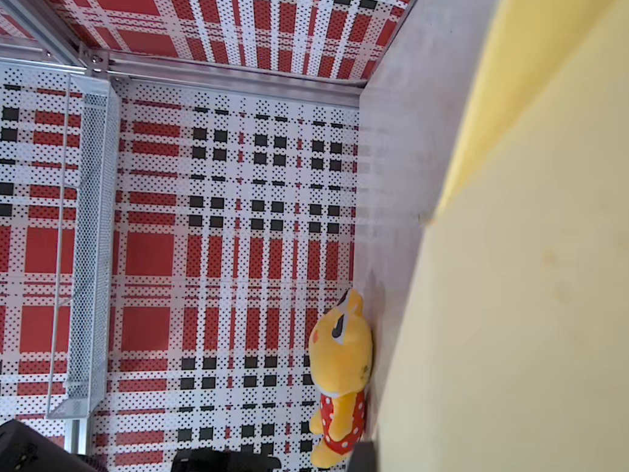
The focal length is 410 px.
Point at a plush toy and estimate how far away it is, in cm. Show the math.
Pixel: (338, 340)
Endpoints: (312, 378), (368, 378)
Size in pixels = 368 - 312 = 56 px
Actual size ≈ 7.0 cm
Depth = focal length * actual size / size in pixels = 410 * 7.0 / 56 = 51.2 cm
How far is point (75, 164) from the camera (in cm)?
66.0
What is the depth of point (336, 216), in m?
0.760
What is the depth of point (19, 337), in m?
0.634
